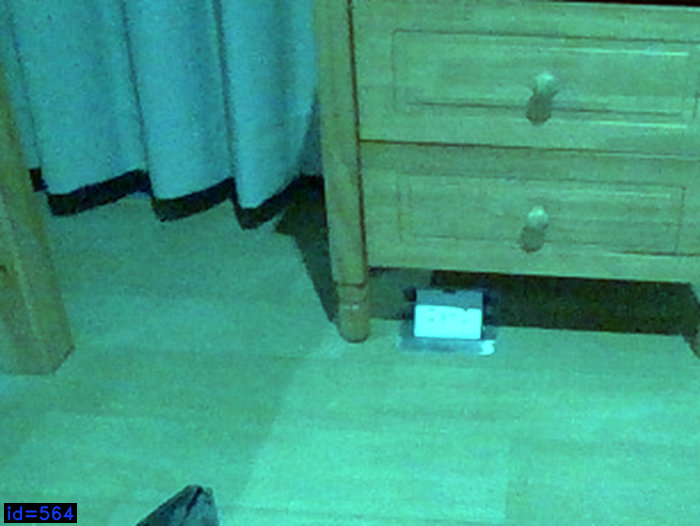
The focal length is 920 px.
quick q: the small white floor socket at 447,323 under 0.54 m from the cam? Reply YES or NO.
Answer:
NO
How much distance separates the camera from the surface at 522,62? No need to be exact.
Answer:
Approximately 0.89 m.
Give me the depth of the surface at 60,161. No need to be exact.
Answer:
1.37 m from the camera.
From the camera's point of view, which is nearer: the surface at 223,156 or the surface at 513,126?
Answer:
The surface at 513,126 is closer.
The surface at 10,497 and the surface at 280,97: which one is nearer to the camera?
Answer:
The surface at 10,497 is closest.
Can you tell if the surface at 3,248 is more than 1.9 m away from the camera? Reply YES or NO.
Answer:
NO
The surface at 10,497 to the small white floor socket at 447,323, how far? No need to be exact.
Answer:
~0.50 m
